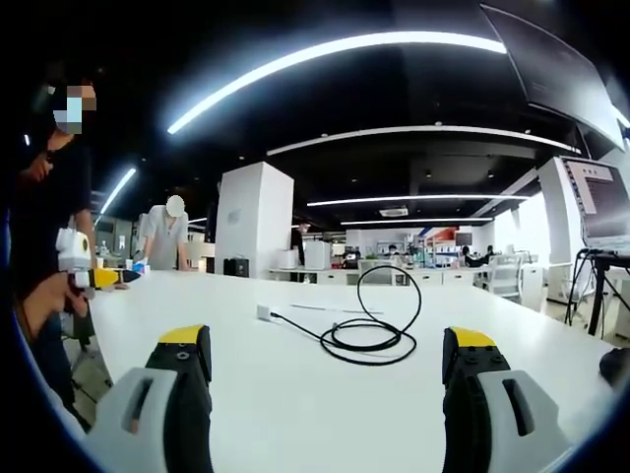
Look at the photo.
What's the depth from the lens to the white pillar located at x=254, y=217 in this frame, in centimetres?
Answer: Looks like 335.2 cm.
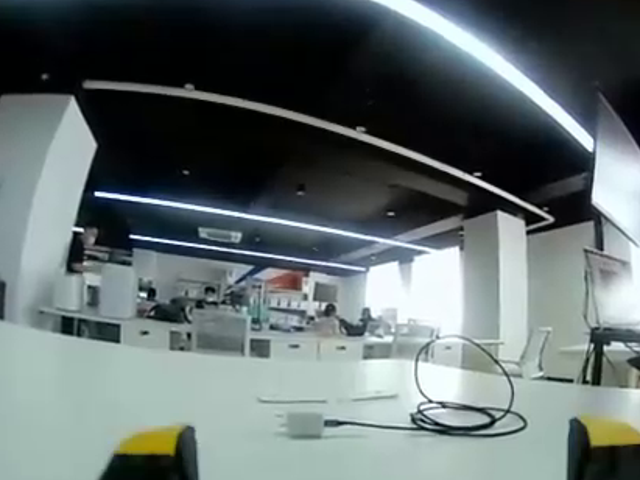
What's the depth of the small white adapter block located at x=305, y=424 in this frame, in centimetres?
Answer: Looks like 38.2 cm.
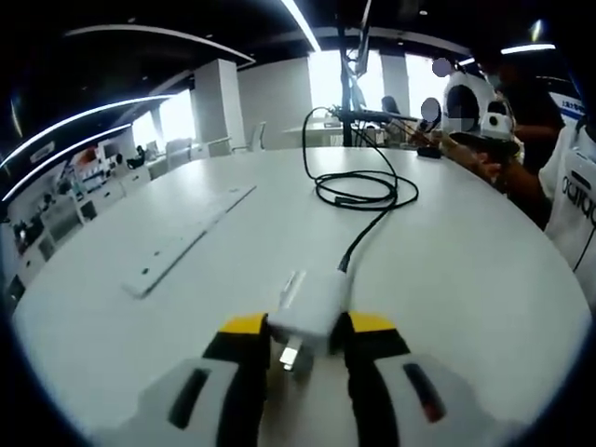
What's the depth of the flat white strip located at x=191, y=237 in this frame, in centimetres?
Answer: Looks like 22.7 cm.
